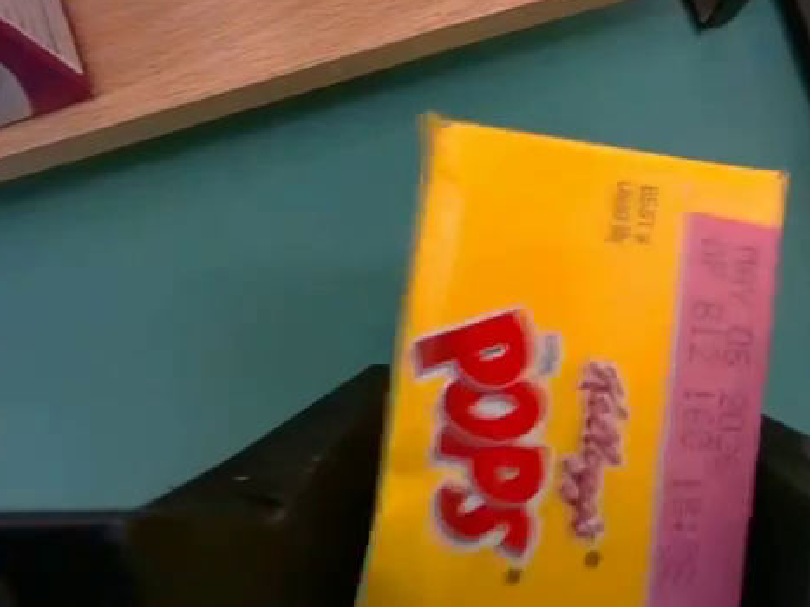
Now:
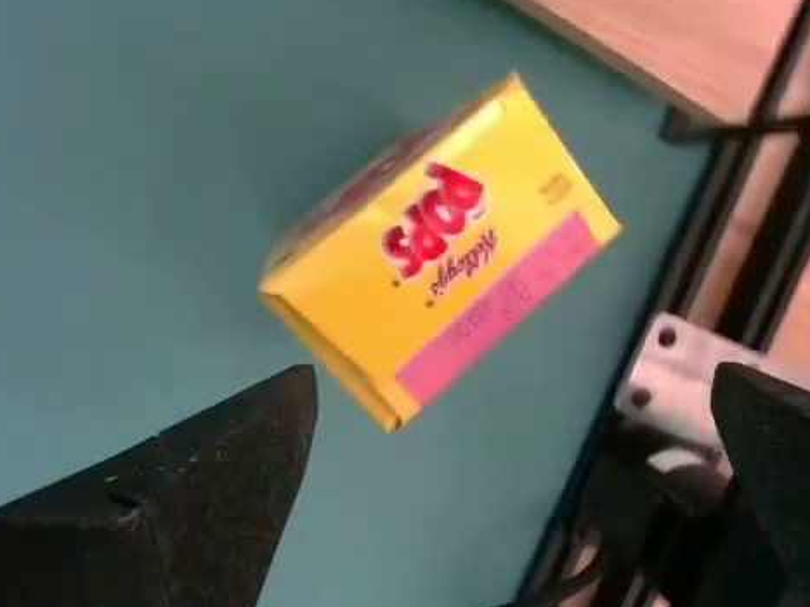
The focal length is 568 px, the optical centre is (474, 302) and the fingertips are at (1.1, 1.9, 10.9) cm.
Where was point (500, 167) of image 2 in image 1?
[523, 257]
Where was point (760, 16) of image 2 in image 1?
out of view
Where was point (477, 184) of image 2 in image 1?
[508, 321]
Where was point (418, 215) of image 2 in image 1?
[460, 445]
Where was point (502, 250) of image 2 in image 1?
[633, 373]
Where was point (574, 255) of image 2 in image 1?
[752, 278]
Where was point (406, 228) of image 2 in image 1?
[457, 478]
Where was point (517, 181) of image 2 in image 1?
[567, 252]
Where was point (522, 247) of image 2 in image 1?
[662, 338]
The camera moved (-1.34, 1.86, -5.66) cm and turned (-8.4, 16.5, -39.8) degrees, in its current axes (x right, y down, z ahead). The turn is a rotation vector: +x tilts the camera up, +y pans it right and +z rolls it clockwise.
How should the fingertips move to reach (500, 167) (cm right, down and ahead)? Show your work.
Same point in image 1: (523, 257)
Lens distortion: small
With the camera's turn undone = (523, 257) rotated by (8.4, -16.5, 39.8) degrees = (417, 165)
Shift in x = 417 − 500 = -83 px
Pixels from centre = 417 − 474 = -57 px
Depth = (focal length × move right − pixels from centre × move ahead) / shift = (568 × (-1.34) − (-57) × (-5.66)) / (-83) = (-761.12 − 322.62) / (-83) = -1083.74 / (-83) = 13.1 cm
Right of the camera = (x − centre x) × depth / focal length = (500 − 474) × 13.1 / 568 = 0.6 cm
Down from the camera = (y − centre y) × depth / focal length = (167 − 302) × 13.1 / 568 = -3.1 cm
Offset = (right, down, depth) − fingertips = (0.6, -3.1, 13.1) − (1.1, 1.9, 10.9) = (-0.5, -5.0, 2.2) cm
Would the fingertips close on that exact spot? no
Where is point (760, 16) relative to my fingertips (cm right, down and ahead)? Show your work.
Same point in image 1: out of view, so can't triangulate
Estimated depth ≈ 22.2 cm
Right of the camera ≈ 11.3 cm
Down from the camera ≈ -11.3 cm
Offset = (right, down, depth) − fingertips = (11.3, -11.3, 22.2) − (1.1, 1.9, 10.9) = (10.2, -13.2, 11.3) cm
Would the fingertips close on that exact spot? no
